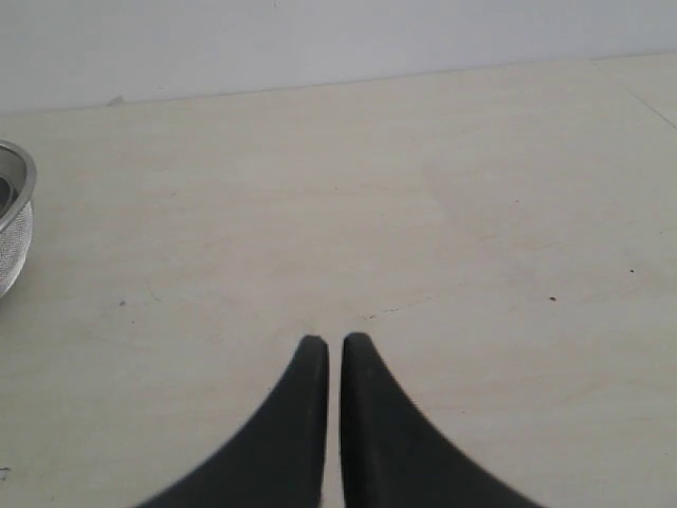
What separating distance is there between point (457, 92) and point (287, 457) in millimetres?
610

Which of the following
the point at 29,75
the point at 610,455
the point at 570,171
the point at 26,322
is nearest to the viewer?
the point at 610,455

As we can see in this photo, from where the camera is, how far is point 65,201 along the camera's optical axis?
48.7 centimetres

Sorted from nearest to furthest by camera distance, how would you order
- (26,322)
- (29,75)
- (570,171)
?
1. (26,322)
2. (570,171)
3. (29,75)

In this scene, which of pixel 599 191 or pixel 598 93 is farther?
pixel 598 93

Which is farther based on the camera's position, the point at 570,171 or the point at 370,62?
the point at 370,62

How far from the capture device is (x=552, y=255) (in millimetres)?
372

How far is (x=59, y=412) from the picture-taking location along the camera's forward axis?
0.972 feet

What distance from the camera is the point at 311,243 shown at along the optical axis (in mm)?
405

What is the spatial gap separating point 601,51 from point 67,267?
2.191 ft

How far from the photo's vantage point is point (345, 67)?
661 mm

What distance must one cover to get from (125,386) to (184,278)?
95 millimetres

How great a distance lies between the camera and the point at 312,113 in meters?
0.610

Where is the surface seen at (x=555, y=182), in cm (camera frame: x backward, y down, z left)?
(-44.9, -4.3, -18.7)

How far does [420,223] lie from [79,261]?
0.269m

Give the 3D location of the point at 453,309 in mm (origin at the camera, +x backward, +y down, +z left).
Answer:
(-336, 50, -75)

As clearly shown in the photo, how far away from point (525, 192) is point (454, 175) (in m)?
0.063

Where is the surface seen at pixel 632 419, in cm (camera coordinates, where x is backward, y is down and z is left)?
(-26.6, 9.4, -14.9)

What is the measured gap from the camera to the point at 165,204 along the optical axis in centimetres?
47.0

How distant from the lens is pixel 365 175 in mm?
484

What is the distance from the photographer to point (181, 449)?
0.271 meters

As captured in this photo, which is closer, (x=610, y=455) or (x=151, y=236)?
(x=610, y=455)

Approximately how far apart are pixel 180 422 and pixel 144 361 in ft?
0.183
